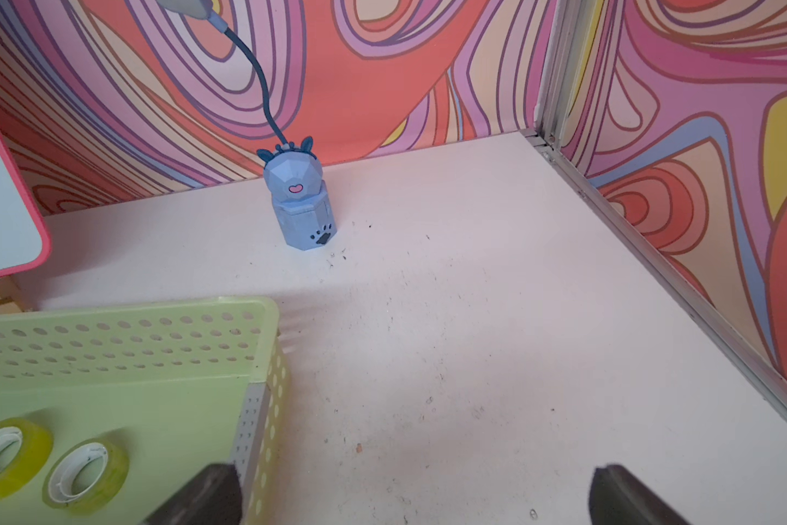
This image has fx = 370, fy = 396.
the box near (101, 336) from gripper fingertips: 11.9 in
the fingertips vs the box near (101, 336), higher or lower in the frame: lower
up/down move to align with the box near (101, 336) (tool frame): 2.8 in down
